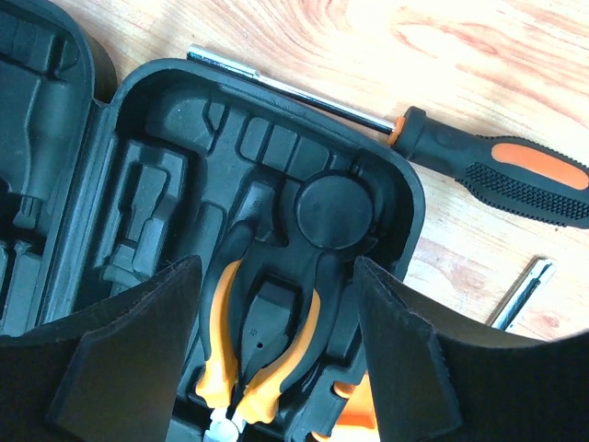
range to the black tool case near x=132, y=179 from gripper tips: 3.1 inches.
range to the orange-and-black screwdriver near x=513, y=174 from gripper tips: 4.1 inches.
